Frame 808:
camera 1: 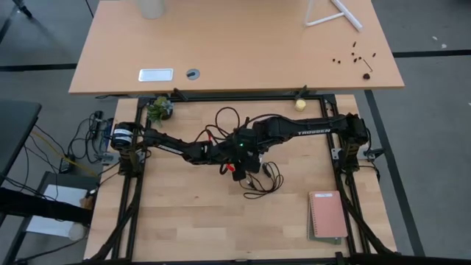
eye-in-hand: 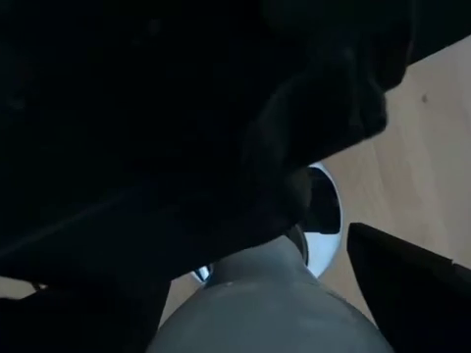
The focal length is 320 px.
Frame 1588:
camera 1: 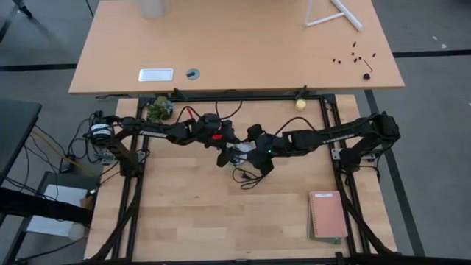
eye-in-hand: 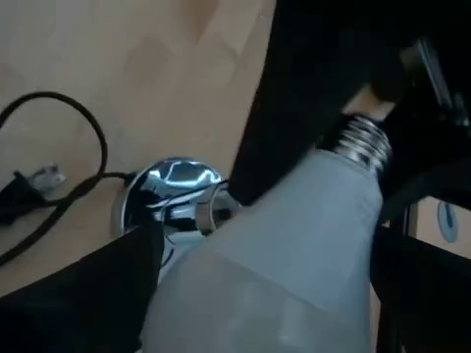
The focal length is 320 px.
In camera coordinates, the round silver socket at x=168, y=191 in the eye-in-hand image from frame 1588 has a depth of 25 centimetres.
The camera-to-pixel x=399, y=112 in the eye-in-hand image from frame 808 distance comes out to 25 centimetres.
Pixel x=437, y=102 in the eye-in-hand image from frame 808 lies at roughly 26 centimetres from the camera.
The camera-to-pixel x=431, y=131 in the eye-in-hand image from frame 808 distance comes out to 26 centimetres.
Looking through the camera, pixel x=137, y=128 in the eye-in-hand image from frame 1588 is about 25 centimetres away.
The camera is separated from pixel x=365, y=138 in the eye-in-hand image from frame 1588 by 10 centimetres.
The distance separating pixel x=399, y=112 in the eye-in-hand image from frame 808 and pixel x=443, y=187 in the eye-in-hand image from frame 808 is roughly 7 centimetres.
